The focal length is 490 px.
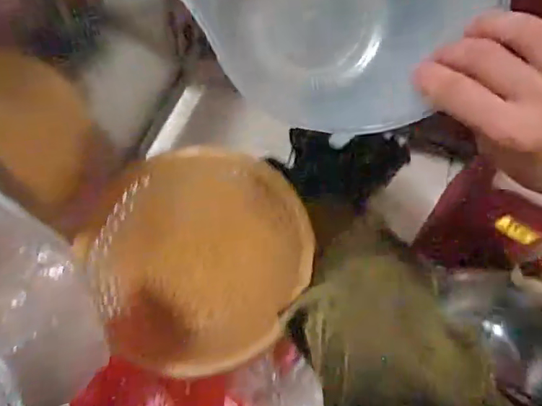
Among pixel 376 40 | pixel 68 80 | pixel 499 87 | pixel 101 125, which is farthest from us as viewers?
pixel 101 125

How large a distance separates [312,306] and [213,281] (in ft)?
1.038

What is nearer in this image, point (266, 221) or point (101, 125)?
point (101, 125)

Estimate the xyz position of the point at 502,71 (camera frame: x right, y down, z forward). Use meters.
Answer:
(0.122, -0.070, 0.261)

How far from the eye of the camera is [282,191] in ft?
2.448

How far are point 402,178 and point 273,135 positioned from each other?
1.015 feet

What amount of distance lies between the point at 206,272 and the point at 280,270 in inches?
4.40

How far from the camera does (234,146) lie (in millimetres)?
737

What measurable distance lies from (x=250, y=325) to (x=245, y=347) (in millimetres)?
33

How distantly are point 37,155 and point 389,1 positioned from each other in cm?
42.3

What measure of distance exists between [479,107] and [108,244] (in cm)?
55.8

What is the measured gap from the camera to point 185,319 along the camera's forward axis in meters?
0.708

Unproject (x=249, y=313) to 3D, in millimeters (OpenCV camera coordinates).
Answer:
(-33, 164, 727)

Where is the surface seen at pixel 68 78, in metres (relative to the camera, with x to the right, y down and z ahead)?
(-0.249, -0.152, 0.596)

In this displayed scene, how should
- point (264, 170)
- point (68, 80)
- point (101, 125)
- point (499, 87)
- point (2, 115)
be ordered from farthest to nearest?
point (264, 170) → point (101, 125) → point (68, 80) → point (2, 115) → point (499, 87)

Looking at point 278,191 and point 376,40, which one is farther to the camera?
point 278,191

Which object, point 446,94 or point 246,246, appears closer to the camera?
point 446,94

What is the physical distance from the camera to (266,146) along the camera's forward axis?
2.422 ft

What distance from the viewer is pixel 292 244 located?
0.746 metres

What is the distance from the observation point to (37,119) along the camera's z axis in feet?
1.838

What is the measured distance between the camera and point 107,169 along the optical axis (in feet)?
2.279

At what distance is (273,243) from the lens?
29.35 inches

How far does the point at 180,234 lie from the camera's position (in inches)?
28.63
